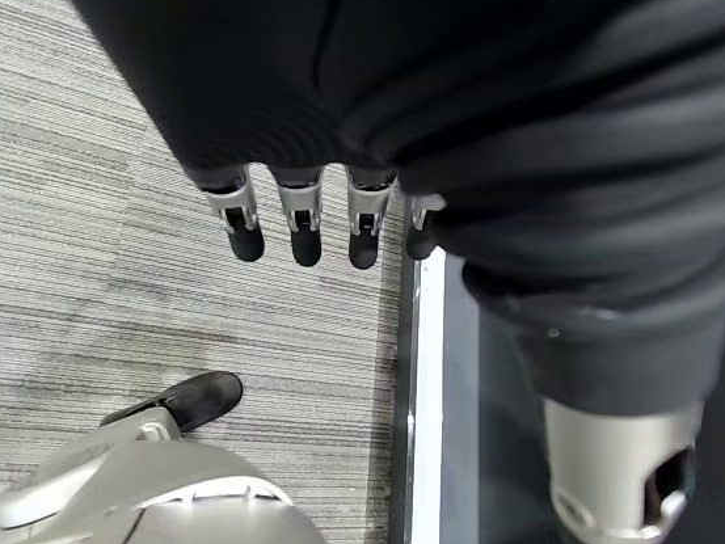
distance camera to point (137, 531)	11.5cm
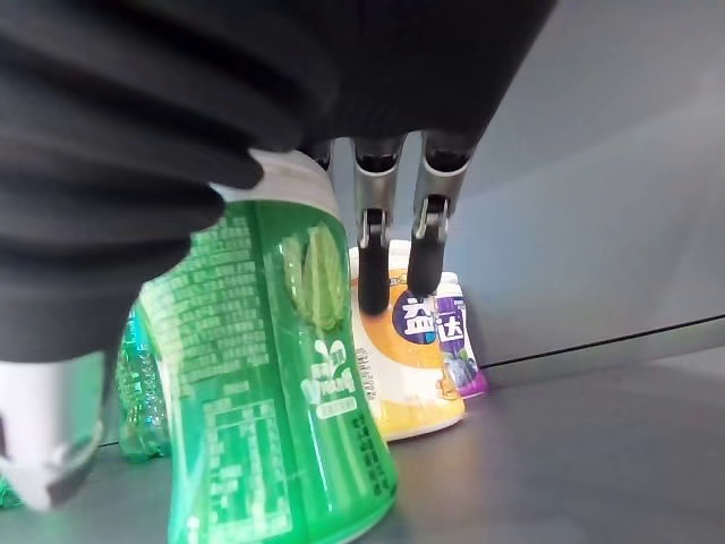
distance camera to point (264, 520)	7.2cm
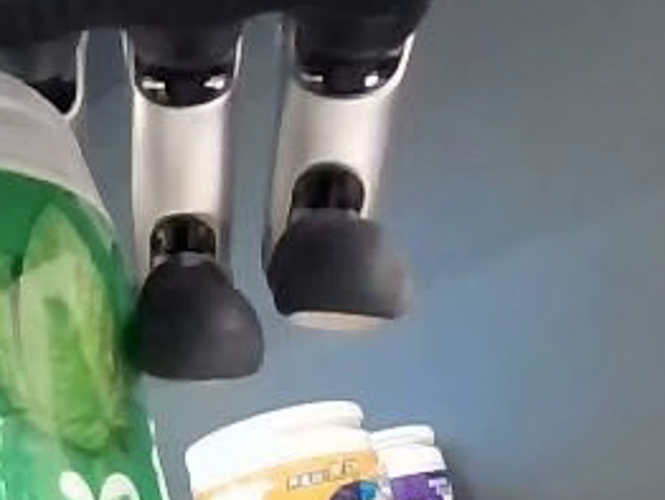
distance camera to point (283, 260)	12.6cm
